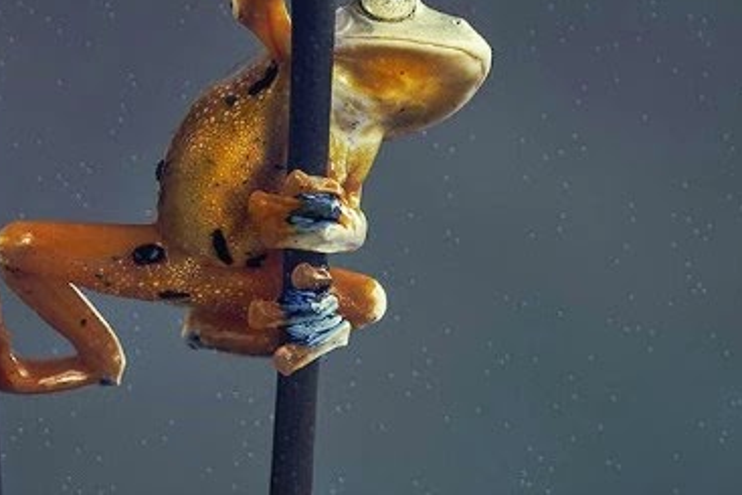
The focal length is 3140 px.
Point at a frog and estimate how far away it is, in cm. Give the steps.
Location: (243, 188)
Edges: (5, 390), (429, 7)
Size in pixels = √((429 − 5)² + (390 − 7)²) = 571 px
Physical size ≈ 6.2 cm
Distance = focal length × physical size ÷ size in pixels = 3140 × 6.2 ÷ 571 = 34.1 cm
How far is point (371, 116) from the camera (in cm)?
34.1
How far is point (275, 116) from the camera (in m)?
0.336
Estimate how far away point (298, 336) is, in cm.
32.4
